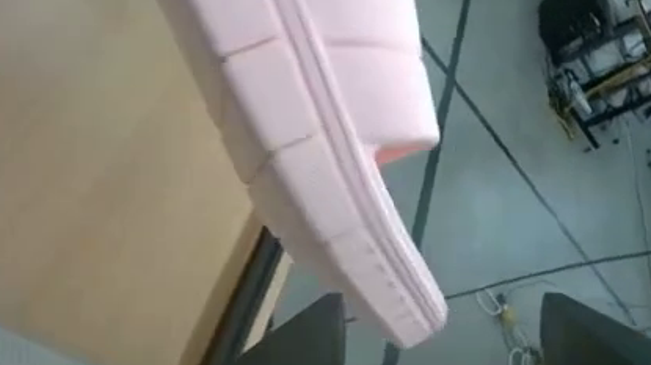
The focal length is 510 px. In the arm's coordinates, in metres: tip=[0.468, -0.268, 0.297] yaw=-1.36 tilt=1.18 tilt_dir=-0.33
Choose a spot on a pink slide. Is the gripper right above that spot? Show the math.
Pink slide: pixel (289, 8)
Going straight down, the gripper lands at: (378, 329)
Error right in the picture ≈ -0.048 m
Error up in the picture ≈ 0.055 m
Picture right, in the arm's axes = (cos(yaw), sin(yaw)) = (cos(-1.36), sin(-1.36)) = (0.209, -0.978)
Picture up, in the arm's axes = (-sin(yaw), cos(yaw)) = (0.978, 0.209)
Move = error right · picture right + error up · picture up = -0.048 · (0.209, -0.978) + 0.055 · (0.978, 0.209) = (0.044, 0.058) m
Goal = tip + move = (0.468, -0.268) + (0.044, 0.058) = (0.512, -0.210) m
Length of the move = √(0.044² + 0.058²) = 0.073 m
Lined up (within 0.02 m)? 0.073 ≥ 0.02, so no
